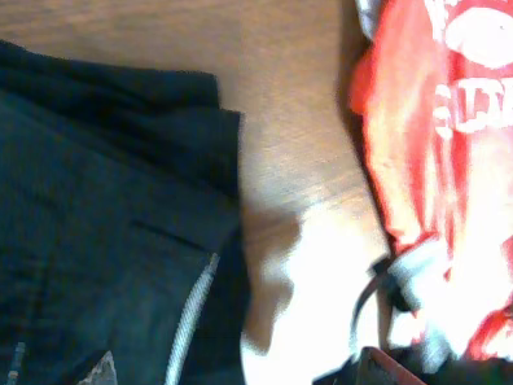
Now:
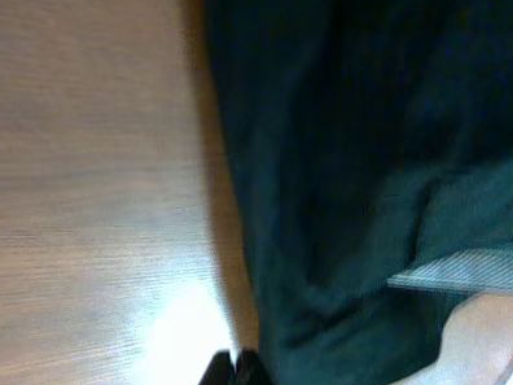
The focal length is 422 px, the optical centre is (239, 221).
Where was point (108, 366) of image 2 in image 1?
out of view
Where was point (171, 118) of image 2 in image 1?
out of view
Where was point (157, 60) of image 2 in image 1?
out of view
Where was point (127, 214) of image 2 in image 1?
out of view
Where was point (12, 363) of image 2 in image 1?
out of view
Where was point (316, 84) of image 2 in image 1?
out of view
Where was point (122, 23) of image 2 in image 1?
out of view
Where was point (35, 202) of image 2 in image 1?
out of view
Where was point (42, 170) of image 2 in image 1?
out of view
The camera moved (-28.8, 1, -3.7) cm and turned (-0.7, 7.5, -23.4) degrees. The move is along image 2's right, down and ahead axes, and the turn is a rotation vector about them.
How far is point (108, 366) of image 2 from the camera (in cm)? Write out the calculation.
Same point in image 1: out of view, so can't triangulate
Depth by eye ≈ 19.6 cm
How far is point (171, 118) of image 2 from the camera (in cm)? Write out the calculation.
Same point in image 1: out of view, so can't triangulate
Depth by eye ≈ 17.1 cm
